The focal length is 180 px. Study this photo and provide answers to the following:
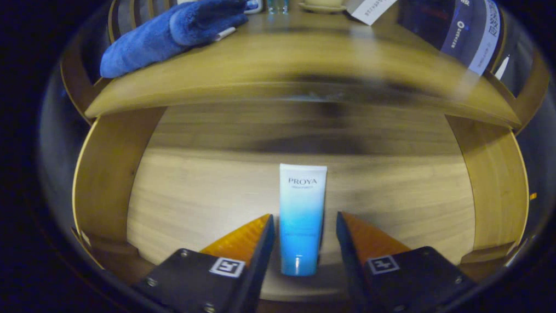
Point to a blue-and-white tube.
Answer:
[301,216]

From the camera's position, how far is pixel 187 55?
136 mm

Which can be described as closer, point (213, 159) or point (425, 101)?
point (425, 101)

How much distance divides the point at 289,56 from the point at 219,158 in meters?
0.155

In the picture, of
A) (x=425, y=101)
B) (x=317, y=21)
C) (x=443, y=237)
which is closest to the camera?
(x=425, y=101)

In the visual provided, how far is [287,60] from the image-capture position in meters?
0.105

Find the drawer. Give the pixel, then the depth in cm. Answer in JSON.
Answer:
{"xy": [198, 202], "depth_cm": 19.0}

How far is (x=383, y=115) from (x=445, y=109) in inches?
5.70

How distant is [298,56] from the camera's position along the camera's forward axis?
107mm

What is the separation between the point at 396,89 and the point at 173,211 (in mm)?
260

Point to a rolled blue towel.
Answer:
[171, 35]

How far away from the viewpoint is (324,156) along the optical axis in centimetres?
19.8

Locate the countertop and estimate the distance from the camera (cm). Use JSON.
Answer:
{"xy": [302, 65], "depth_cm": 10.0}

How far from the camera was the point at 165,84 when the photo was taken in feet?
0.359

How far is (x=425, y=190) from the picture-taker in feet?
0.514

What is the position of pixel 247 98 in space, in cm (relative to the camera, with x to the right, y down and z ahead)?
(-1.8, -3.7, 9.7)

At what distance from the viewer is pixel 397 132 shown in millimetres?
198

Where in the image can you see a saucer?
(323, 8)

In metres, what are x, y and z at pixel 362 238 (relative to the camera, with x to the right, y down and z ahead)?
(0.050, 0.061, 0.093)

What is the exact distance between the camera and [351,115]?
0.219 metres

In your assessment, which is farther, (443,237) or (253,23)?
(253,23)

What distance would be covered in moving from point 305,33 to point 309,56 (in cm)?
6.6
